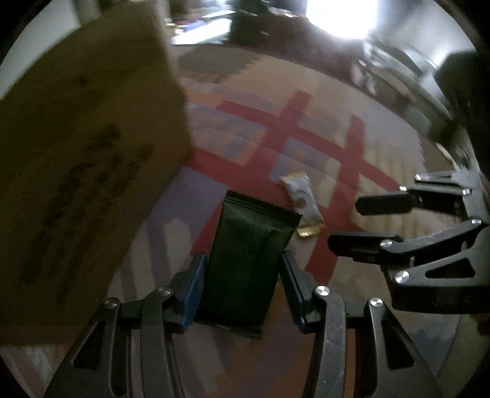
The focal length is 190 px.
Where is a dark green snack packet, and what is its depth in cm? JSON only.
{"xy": [254, 231], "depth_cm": 12.1}
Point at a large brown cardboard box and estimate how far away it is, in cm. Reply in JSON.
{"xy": [94, 134], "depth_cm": 7.3}
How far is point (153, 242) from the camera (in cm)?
14.9
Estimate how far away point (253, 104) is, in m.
0.22
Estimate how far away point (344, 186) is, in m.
0.17
